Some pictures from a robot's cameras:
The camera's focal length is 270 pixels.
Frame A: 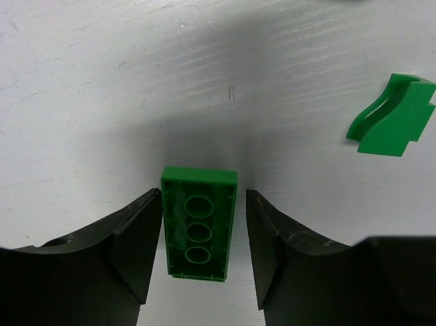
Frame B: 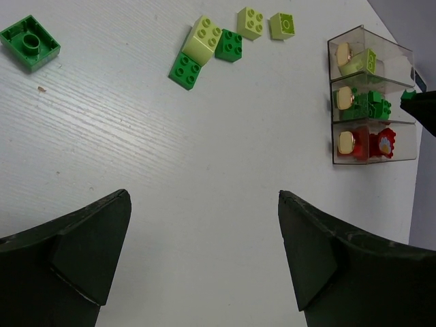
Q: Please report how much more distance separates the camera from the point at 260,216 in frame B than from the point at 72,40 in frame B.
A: Approx. 13.7 cm.
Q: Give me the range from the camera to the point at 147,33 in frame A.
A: Approx. 11.1 cm.
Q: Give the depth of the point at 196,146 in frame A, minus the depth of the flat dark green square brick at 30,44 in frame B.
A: -9.9 cm.
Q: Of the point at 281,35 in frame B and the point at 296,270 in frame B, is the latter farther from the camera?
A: Nope.
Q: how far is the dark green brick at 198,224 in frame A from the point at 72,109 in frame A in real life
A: Approx. 8.4 cm.
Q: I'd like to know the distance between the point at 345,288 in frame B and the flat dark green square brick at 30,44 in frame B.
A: Approx. 29.5 cm.
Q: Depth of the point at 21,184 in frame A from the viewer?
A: Approx. 16.0 cm.
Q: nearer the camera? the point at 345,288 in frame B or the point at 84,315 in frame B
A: The point at 345,288 in frame B.
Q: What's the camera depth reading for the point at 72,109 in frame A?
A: Approx. 13.2 cm.
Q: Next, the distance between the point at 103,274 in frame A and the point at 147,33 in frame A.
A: Approx. 9.4 cm.
